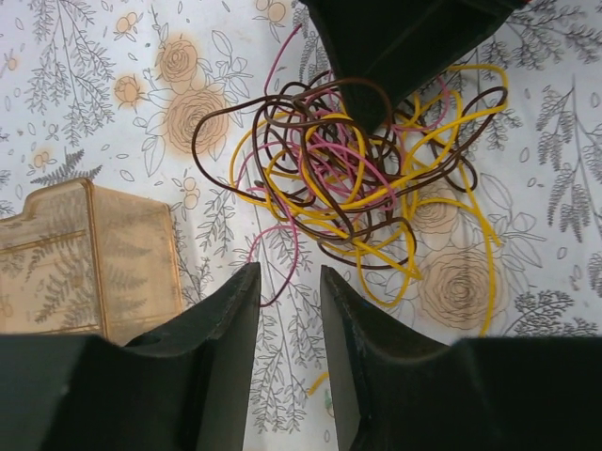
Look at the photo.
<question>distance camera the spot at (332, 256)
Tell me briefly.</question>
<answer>The spot at (332, 256) appears at a camera distance of 19 cm.</answer>
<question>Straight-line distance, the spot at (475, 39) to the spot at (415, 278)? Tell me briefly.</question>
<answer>The distance of the spot at (475, 39) from the spot at (415, 278) is about 11 cm.</answer>
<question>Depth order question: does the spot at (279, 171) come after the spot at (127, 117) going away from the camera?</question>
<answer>No</answer>
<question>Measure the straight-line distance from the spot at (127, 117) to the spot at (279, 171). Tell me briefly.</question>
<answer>The spot at (127, 117) and the spot at (279, 171) sit about 11 cm from each other.</answer>
